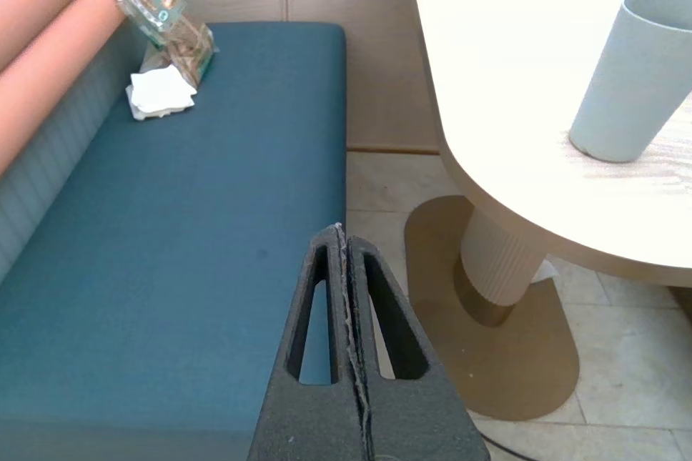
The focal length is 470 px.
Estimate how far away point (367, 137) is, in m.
1.601
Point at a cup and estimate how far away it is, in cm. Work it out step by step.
Location: (647, 79)
Edges: (606, 42), (683, 101)
Apparent span = √((683 - 606)² + (101 - 42)²) = 97 px
Physical span ≈ 7.4 cm
Depth = focal length · physical span / apparent span = 470 · 7.4 / 97 = 35.9 cm
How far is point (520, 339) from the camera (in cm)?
110.2
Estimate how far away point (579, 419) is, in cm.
100.4
